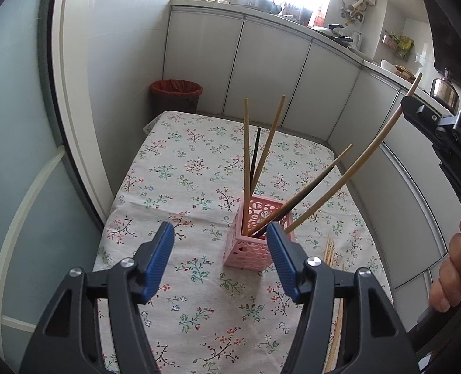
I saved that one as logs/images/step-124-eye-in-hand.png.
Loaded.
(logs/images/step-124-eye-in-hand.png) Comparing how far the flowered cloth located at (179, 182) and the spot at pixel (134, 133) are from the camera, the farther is the spot at pixel (134, 133).
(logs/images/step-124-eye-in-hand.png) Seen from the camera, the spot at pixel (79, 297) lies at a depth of 4.5cm.
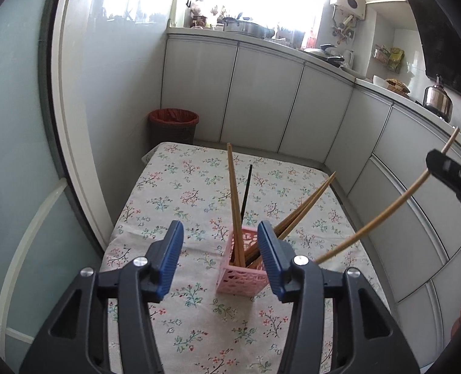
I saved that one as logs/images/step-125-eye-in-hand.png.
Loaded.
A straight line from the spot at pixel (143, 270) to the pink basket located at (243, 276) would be 18.8cm long.
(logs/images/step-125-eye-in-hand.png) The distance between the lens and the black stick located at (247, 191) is 47.1cm.
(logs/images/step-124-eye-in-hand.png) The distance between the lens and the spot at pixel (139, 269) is 7.0cm.
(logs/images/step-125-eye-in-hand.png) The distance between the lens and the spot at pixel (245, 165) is 57.7cm.
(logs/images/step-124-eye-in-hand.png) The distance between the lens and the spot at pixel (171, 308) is 20.8cm.
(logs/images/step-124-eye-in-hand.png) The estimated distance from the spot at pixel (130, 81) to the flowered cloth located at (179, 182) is 49.8cm.
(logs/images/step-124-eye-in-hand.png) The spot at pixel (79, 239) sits 26.4cm from the camera.
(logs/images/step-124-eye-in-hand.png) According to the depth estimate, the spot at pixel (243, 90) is 98.9cm from the camera.
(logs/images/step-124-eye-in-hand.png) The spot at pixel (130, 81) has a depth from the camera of 54.4cm.
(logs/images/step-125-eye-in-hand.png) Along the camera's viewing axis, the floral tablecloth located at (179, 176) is 47.5cm out.
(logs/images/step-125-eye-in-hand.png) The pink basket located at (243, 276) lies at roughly 23.0cm from the camera.
